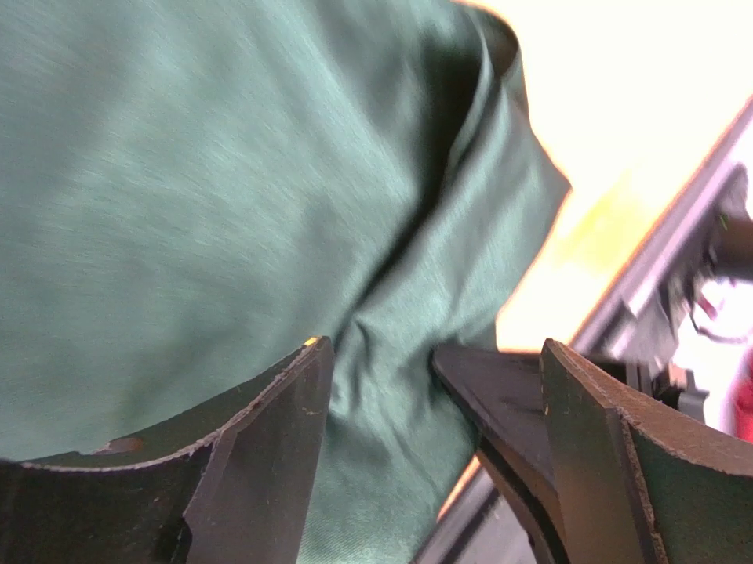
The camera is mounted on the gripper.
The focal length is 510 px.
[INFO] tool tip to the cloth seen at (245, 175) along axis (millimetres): 47
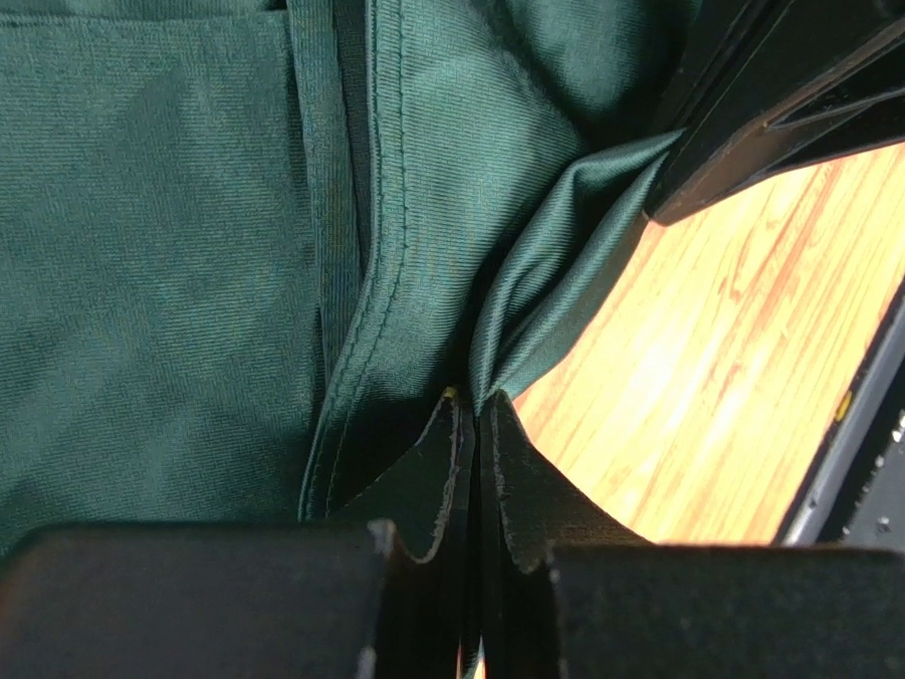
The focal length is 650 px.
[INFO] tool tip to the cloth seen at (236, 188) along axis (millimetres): 18
